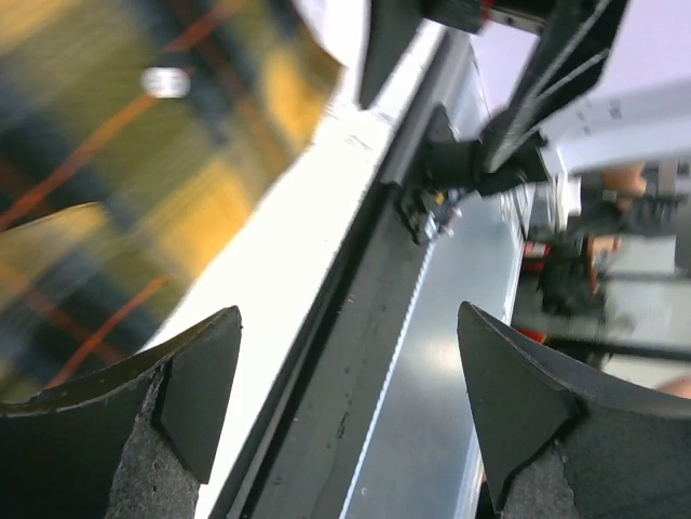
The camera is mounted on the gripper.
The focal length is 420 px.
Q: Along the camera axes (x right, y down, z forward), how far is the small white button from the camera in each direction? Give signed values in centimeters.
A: (-8.4, -7.9, 18.8)
